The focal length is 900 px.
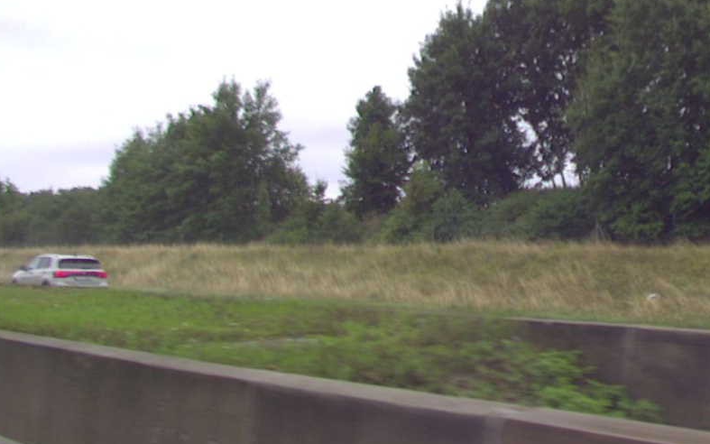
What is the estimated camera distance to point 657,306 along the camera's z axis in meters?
27.5

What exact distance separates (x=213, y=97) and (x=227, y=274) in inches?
1170

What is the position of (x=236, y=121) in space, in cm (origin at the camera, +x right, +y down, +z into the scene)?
(-946, -811, 7789)

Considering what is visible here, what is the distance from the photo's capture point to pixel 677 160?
139 ft

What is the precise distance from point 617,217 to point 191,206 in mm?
44417

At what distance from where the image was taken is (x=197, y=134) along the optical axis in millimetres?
80563

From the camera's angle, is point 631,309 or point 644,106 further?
point 644,106

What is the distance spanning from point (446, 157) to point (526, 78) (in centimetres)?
775

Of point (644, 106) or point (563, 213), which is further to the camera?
point (563, 213)

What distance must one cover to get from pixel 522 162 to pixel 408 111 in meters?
8.71

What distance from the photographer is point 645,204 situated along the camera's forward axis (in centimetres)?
4308

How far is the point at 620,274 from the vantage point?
1244 inches

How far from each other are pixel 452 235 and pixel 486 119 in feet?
42.5

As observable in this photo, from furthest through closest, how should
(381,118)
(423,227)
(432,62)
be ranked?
(381,118), (432,62), (423,227)

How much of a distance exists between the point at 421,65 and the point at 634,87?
80.9 feet

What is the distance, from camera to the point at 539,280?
34.3 metres

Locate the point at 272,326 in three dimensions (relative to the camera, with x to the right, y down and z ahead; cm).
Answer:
(-65, 82, 755)

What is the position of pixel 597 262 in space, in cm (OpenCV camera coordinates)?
(925, 149, 3350)

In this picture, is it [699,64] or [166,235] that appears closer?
[699,64]

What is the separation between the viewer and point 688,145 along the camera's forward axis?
42223 millimetres

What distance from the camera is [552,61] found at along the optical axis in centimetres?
6001

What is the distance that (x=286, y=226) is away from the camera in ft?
228

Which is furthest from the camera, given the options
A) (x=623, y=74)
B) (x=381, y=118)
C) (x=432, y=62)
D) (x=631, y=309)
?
(x=381, y=118)
